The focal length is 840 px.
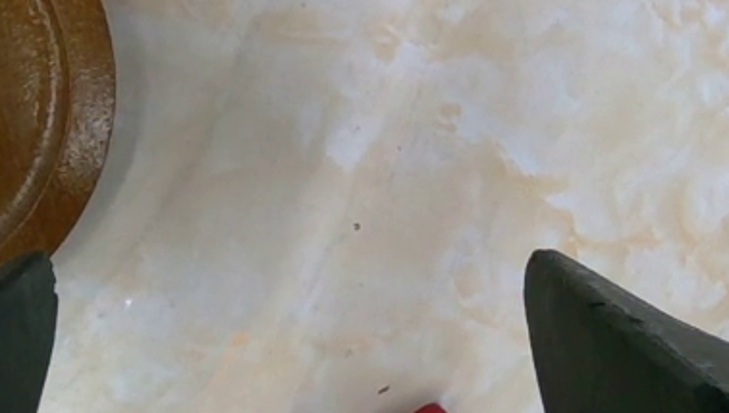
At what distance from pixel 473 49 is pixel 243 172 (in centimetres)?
7.2

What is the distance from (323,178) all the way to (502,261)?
66 mm

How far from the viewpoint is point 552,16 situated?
23.8 centimetres

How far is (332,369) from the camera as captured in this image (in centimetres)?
23.4

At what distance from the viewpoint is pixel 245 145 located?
8.08 inches

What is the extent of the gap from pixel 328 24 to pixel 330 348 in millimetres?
88

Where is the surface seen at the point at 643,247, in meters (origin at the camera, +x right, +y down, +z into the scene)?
(0.090, 0.013, 0.277)

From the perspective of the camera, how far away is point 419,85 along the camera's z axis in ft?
0.734

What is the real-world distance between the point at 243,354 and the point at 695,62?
0.167 m

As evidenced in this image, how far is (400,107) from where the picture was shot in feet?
0.730

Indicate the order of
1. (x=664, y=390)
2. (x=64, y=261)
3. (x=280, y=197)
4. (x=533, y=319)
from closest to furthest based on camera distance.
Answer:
(x=664, y=390), (x=533, y=319), (x=64, y=261), (x=280, y=197)

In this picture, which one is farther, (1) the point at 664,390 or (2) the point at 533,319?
(2) the point at 533,319

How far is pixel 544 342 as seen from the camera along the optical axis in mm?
140

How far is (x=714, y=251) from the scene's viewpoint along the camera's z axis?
0.293 metres

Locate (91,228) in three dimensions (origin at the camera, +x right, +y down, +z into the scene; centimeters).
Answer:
(-6.4, 0.5, 19.3)

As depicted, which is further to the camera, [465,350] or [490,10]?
[465,350]

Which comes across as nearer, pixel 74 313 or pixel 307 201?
pixel 74 313

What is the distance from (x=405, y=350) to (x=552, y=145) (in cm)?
7.4

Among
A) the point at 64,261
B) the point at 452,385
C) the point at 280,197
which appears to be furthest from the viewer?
the point at 452,385

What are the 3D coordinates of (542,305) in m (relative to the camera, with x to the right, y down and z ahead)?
(0.029, 0.016, 0.142)

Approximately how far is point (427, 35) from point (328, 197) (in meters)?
0.050

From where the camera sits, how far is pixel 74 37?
17.0 centimetres

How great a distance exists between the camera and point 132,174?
19.4 centimetres
